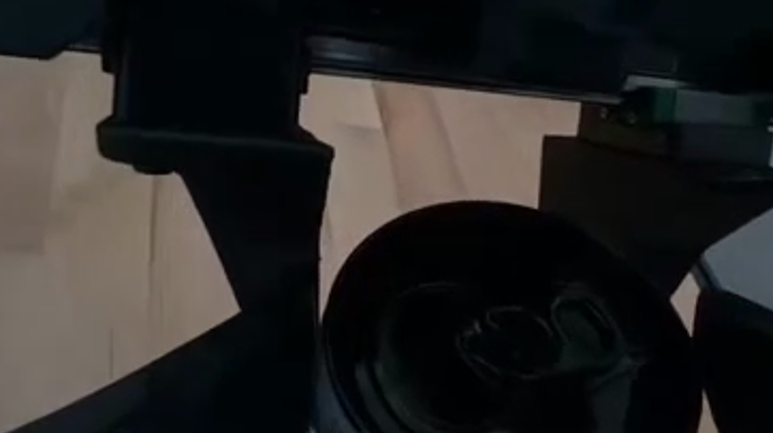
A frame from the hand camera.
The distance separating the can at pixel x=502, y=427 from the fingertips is 27 mm.
